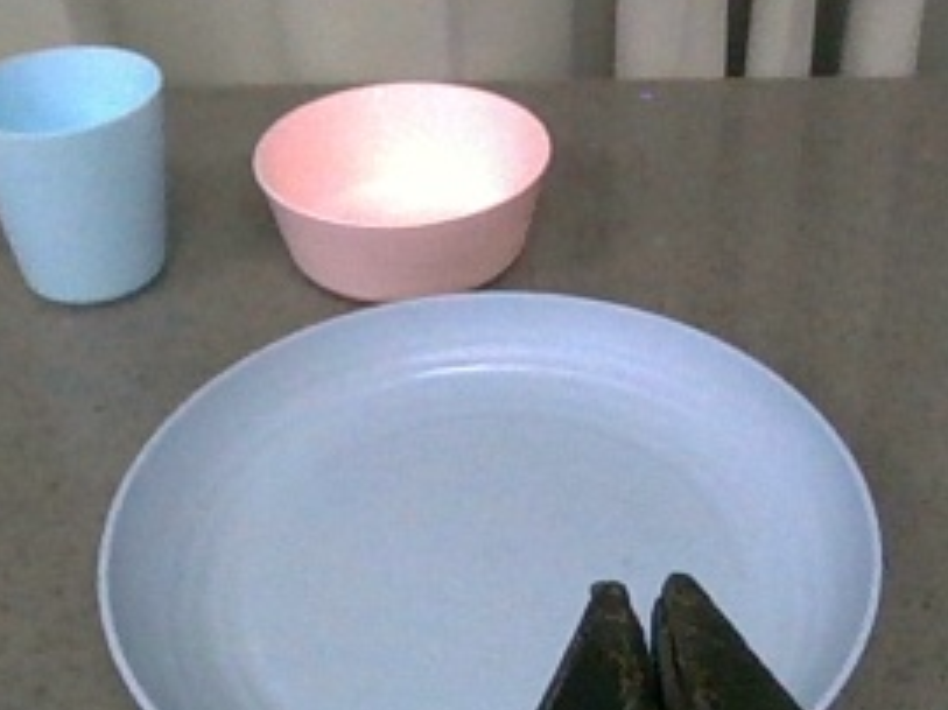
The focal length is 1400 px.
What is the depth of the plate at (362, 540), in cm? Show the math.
Physical span ≈ 22.0 cm
Edge pixels: (130, 691), (823, 418)
Span in the image = √((823 - 130)² + (691 - 418)²) = 745 px
Distance = focal length × physical span / span in the image = 1400 × 22.0 / 745 = 41.3 cm
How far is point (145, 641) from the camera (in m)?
0.374
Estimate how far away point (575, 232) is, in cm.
59.3
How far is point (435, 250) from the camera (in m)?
0.524
